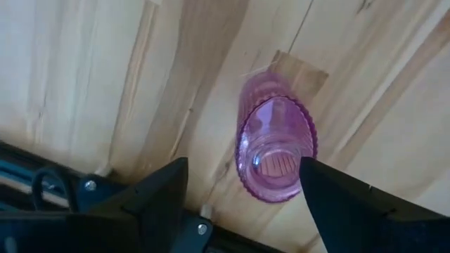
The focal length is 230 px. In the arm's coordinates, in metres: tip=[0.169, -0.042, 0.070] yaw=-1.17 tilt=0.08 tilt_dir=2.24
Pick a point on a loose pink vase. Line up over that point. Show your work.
Loose pink vase: at (276, 149)
Spot straight below the gripper: (247, 157)
Offset right in the picture ≈ 0.015 m
Offset up in the picture ≈ 0.005 m
Picture right, in the arm's axes = (cos(yaw), sin(yaw)) = (cos(-1.17), sin(-1.17)) = (0.390, -0.921)
Picture up, in the arm's axes = (-sin(yaw), cos(yaw)) = (0.921, 0.390)
Move = offset right × picture right + offset up × picture up = 0.015 × (0.390, -0.921) + 0.005 × (0.921, 0.390) = (0.010, -0.012) m
Goal = tip + move = (0.169, -0.042) + (0.010, -0.012) = (0.179, -0.054) m
Length of the move = √(0.010² + (-0.012)²) = 0.016 m
Already lined up (within 0.02 m)? 0.016 < 0.02, so yes
